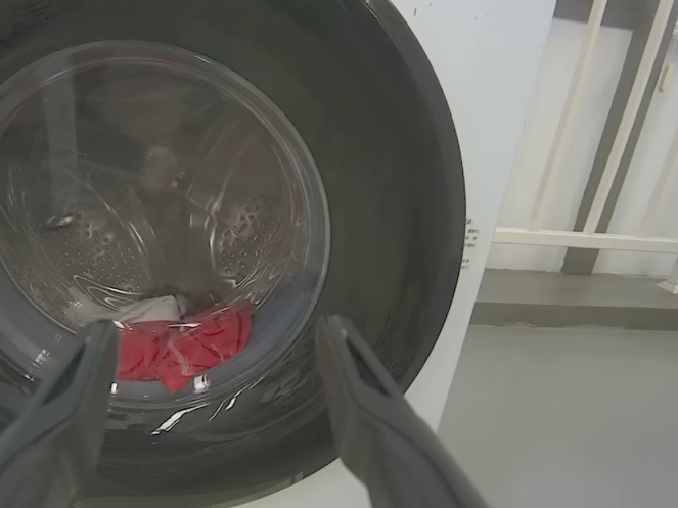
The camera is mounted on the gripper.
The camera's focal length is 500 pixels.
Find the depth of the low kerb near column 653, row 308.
158.0 centimetres.

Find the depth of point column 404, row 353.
41.4 centimetres.

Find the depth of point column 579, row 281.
166.1 centimetres.

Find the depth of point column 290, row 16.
33.2 centimetres.

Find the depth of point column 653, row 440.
113.7 centimetres.

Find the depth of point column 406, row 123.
36.6 centimetres.

